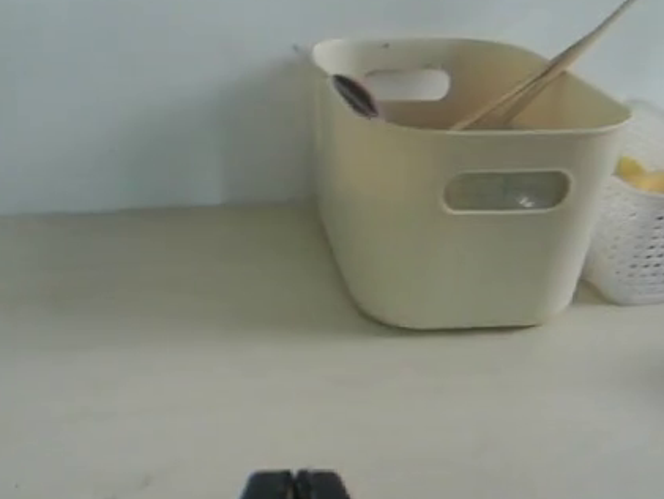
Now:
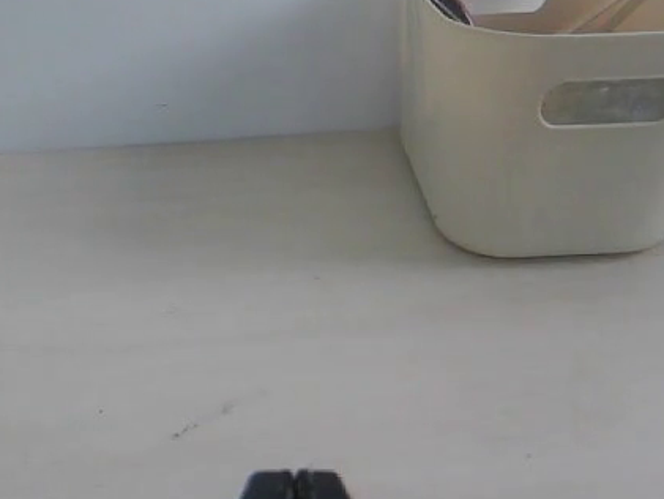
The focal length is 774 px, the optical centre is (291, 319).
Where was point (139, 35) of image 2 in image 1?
[66, 111]
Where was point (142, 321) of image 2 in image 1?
[62, 394]
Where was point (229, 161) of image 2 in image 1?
[154, 233]
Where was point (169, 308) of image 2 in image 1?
[90, 381]
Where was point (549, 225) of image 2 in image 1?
[455, 300]
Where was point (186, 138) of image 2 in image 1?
[112, 209]
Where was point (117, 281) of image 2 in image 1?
[38, 354]
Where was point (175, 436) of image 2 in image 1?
out of view
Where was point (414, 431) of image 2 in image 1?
out of view
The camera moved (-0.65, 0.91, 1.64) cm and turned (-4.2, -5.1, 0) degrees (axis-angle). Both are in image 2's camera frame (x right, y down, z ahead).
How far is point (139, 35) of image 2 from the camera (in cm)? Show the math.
Match in image 1: (66, 111)
Lens distortion: small
Corrected for the turn = (66, 111) rotated by (4.2, 5.1, 0) degrees = (135, 54)
Disparity in y = 54 - 35 = 19 px
Pixels from centre = 54 - 319 = -265 px
Depth = (focal length * move down - pixels from centre * move ahead) / disparity = (774 * 0.91 - (-265) * 1.64) / 19 = (704.34 - (-434.6)) / 19 = 1138.94 / 19 = 59.9 cm
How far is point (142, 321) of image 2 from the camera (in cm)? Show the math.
Match in image 1: (62, 394)
Lens distortion: small
Corrected for the turn = (62, 394) rotated by (4.2, 5.1, 0) degrees = (136, 336)
Disparity in y = 336 - 321 = 15 px
Pixels from centre = 336 - 319 = 17 px
Depth = (focal length * move down - pixels from centre * move ahead) / disparity = (774 * 0.91 - 17 * 1.64) / 15 = (704.34 - 27.88) / 15 = 676.46 / 15 = 45.1 cm
